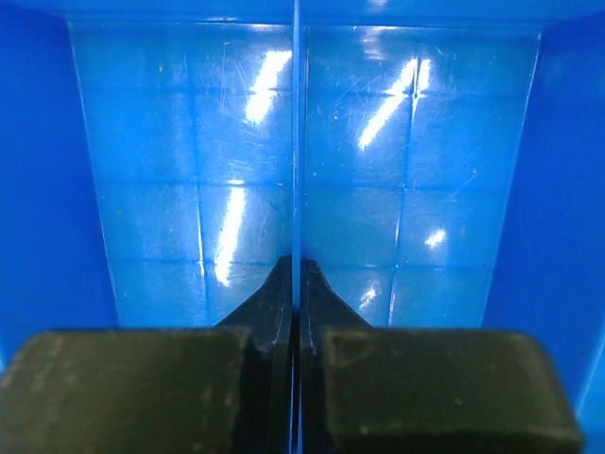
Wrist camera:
Straight-line distance, the spot at pixel (39,305) to the spot at pixel (135,232) (cm)?
4.6 centimeters
how far away is the spot at pixel (31,84) from the camera in this shot
I need it in cm.
12.6 centimeters
In this picture, how far from the camera is the spot at pixel (335,322) (cm)?
8.4 centimeters
How far back from the lens is the spot at pixel (39,305) (cm)?
13.8 centimeters
